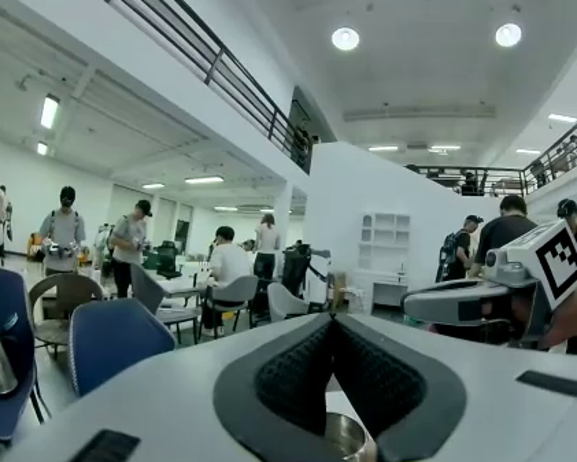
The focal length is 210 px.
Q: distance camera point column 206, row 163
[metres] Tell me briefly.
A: Around 4.65 metres.
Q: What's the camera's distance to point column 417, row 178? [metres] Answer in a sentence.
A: That's 3.85 metres.
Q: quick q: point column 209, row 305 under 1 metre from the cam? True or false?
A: false
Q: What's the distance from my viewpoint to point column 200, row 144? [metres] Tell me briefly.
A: Estimated at 3.46 metres.
